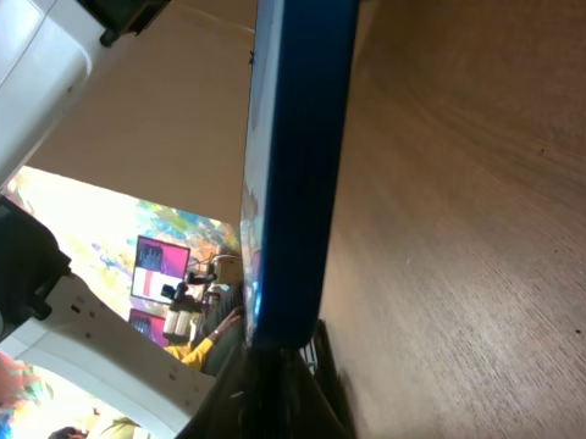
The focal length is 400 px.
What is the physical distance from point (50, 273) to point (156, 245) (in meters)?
2.807

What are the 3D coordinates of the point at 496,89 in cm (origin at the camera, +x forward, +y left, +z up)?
(34.3, -17.2, 11.1)

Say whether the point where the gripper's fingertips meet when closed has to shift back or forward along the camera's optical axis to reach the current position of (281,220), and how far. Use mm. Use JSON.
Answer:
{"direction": "back", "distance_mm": 54}

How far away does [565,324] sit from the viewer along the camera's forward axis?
0.766ft

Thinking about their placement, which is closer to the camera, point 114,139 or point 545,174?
point 545,174

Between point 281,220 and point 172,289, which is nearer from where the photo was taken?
point 281,220

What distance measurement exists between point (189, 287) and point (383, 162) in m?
2.256

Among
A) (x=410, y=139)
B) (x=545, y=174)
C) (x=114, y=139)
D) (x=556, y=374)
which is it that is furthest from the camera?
(x=114, y=139)

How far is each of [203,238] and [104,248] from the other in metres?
0.771

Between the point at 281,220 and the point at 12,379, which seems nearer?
the point at 281,220

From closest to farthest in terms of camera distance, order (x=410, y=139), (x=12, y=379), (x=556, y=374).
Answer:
(x=556, y=374)
(x=410, y=139)
(x=12, y=379)

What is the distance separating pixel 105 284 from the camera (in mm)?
3106

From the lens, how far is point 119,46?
212 mm

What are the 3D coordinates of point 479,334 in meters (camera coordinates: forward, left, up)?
(0.295, -0.135, -0.084)

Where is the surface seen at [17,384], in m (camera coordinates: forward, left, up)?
(3.328, 2.412, -1.449)

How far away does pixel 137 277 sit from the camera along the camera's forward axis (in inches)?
116.06

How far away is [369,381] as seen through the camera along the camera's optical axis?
0.424 meters

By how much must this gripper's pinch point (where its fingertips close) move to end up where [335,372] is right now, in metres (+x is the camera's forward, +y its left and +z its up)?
(0.413, -0.058, -0.161)

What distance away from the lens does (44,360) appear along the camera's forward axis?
29.7cm

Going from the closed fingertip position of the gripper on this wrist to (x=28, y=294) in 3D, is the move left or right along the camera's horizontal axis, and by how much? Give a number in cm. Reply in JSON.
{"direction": "left", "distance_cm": 18.3}

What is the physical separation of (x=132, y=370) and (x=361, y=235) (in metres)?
0.323

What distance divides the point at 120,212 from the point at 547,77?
3.063 meters

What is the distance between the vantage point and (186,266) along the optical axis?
9.863 feet

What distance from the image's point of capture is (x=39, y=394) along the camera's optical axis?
337.4cm

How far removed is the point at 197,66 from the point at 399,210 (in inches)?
19.87

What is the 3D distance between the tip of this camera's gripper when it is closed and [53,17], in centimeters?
19.6

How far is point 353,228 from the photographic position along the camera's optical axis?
0.562 metres
